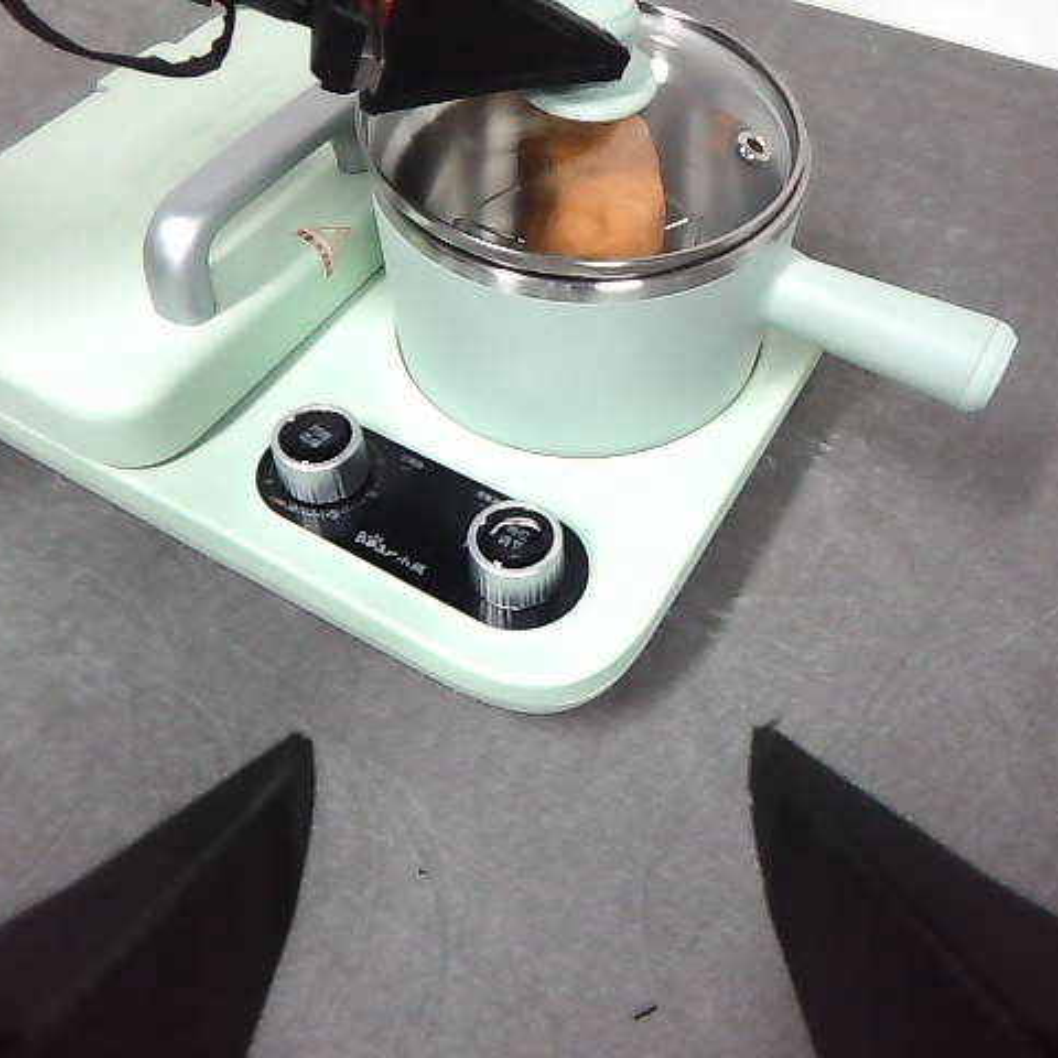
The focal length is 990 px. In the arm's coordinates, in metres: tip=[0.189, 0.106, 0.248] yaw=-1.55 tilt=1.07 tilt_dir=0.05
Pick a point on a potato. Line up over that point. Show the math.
Potato: at (596, 186)
Going straight down, the gripper lands: below the picture
Error right in the picture ≈ 0.019 m
Error up in the picture ≈ 0.259 m
Picture right, in the arm's axes = (cos(yaw), sin(yaw)) = (cos(-1.55), sin(-1.55)) = (0.021, -1.000)
Picture up, in the arm's axes = (-sin(yaw), cos(yaw)) = (1.000, 0.021)
Move = error right · picture right + error up · picture up = 0.019 · (0.021, -1.000) + 0.259 · (1.000, 0.021) = (0.259, -0.014) m
Goal = tip + move = (0.189, 0.106) + (0.259, -0.014) = (0.448, 0.092) m
Distance to move = √(0.259² + (-0.014)²) = 0.259 m
Lined up before moving (within 0.02 m)? 0.259 ≥ 0.02, so no
